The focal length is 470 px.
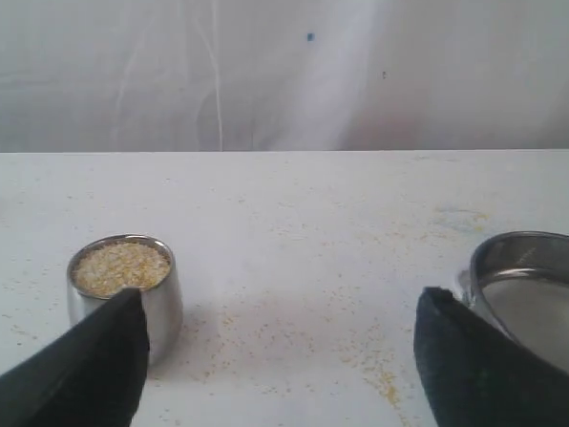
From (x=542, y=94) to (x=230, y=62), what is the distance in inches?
19.70

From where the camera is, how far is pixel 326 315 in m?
0.394

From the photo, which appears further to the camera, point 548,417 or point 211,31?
point 211,31

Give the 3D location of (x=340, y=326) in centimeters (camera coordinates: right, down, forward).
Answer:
(4.5, 9.1, 38.5)

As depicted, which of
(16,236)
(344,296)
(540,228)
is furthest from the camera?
(540,228)

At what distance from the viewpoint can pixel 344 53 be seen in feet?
2.252

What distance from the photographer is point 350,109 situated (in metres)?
0.731

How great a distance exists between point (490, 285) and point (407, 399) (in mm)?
157

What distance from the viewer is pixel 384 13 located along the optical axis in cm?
66.3

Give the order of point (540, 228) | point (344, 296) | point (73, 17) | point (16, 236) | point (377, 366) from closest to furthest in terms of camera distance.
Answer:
point (377, 366) → point (344, 296) → point (16, 236) → point (540, 228) → point (73, 17)

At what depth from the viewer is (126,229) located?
47.7 centimetres

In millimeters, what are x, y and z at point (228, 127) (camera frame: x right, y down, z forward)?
(-87, -134, 725)

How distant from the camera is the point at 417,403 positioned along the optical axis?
1.086 feet

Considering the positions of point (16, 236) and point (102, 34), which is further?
point (102, 34)

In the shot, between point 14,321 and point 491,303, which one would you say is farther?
point 491,303

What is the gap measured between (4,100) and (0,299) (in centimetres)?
39.8

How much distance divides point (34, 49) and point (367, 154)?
483 mm

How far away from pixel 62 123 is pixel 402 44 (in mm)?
513

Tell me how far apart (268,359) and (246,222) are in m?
0.188

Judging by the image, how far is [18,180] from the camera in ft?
1.789

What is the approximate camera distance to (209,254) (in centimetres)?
45.3

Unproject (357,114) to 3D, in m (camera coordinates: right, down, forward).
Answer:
(0.115, -0.156, 0.736)

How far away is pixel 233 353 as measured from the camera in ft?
1.151
